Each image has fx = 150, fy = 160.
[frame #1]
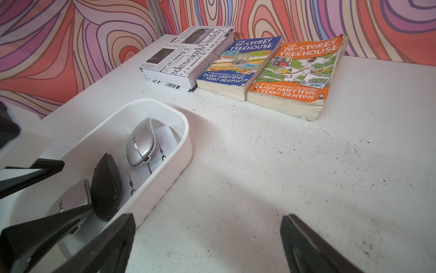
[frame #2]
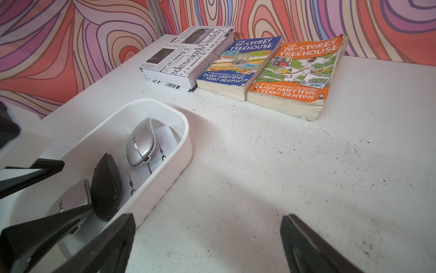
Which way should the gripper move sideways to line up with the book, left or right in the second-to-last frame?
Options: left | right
right
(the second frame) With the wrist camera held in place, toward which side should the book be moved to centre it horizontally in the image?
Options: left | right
left
